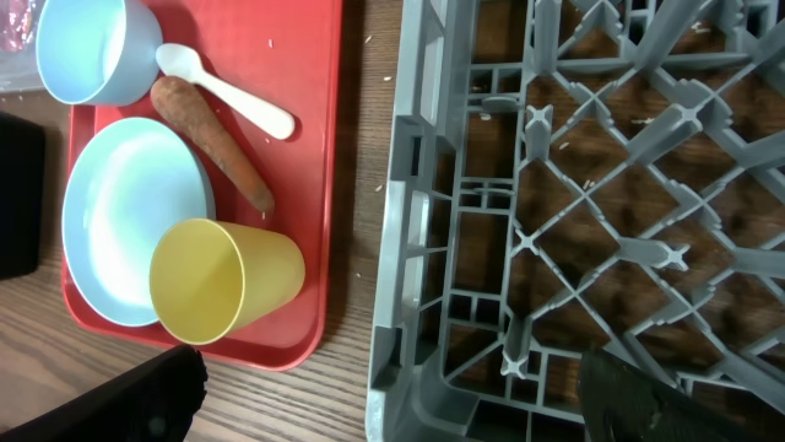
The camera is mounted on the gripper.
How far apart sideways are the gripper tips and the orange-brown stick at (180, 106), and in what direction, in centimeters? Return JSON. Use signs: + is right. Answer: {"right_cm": -16.6}
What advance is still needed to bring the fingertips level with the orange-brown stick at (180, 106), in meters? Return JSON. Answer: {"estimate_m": 0.249}
